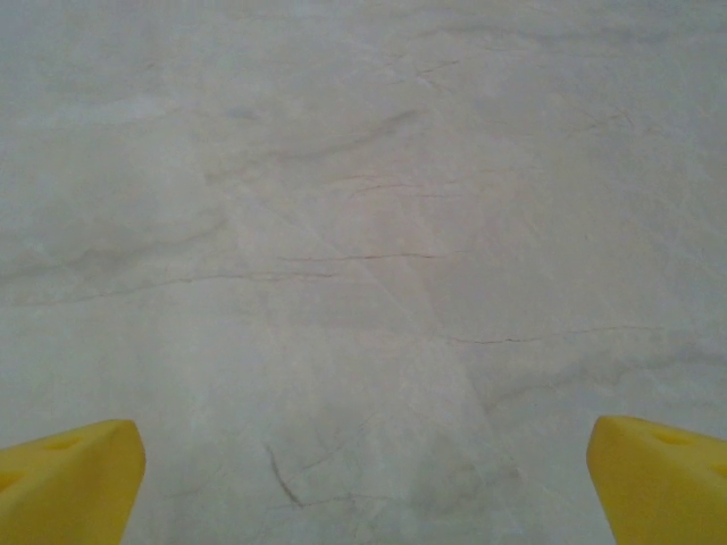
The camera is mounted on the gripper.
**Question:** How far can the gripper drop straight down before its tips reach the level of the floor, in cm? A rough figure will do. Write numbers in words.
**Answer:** Six centimetres.

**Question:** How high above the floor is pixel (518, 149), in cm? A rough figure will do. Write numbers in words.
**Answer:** Zero centimetres.

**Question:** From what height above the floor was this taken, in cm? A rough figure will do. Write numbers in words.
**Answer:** Sixteen centimetres.

